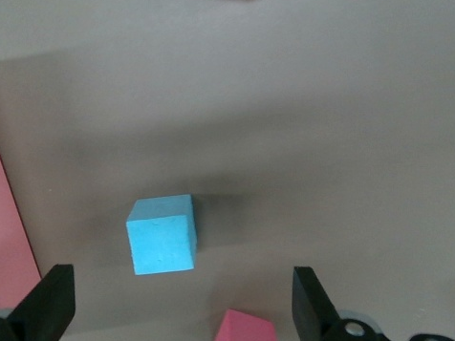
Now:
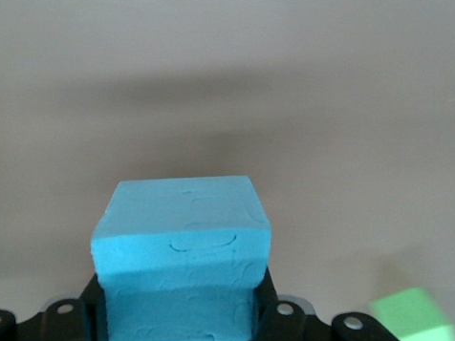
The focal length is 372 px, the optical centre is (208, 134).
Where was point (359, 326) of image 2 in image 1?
on the gripper
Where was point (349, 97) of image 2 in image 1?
[441, 121]
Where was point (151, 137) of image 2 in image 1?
[261, 177]
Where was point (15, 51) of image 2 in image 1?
[140, 115]
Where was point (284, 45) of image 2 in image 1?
[375, 81]
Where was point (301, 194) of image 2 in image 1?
[406, 217]
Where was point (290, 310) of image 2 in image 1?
on the gripper
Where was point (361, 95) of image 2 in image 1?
[453, 117]
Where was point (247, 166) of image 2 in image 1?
[351, 195]
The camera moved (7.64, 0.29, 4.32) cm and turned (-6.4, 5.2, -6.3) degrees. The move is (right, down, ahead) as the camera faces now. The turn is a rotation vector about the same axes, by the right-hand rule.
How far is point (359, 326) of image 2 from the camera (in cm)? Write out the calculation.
Same point in image 1: it moves with the camera, so can't triangulate
Depth ≈ 10.3 cm
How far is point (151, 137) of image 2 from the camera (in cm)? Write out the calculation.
Same point in image 1: (261, 177)
Lens distortion: small
Without the rotation = (261, 177) rotated by (6.4, -5.2, 6.3) degrees = (224, 139)
Disparity in x = 224 − 151 = 73 px
Pixels from centre = 224 − 208 = 16 px
Depth = (focal length × move right − pixels from centre × move ahead) ÷ disparity = (372 × 7.64 − 16 × 4.32) ÷ 73 = (2842.08 − 69.12) ÷ 73 = 2772.96 ÷ 73 = 38.0 cm
